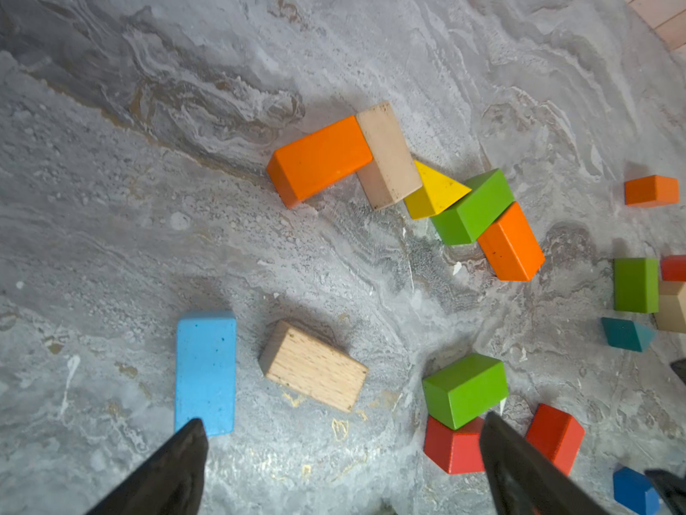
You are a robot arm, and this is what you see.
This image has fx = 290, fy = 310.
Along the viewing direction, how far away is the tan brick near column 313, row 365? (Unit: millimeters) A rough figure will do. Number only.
167
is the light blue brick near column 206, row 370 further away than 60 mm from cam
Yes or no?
yes
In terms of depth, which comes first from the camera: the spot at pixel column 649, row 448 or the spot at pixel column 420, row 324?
spot at pixel column 420, row 324
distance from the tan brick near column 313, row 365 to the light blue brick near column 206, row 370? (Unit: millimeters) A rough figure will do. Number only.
57
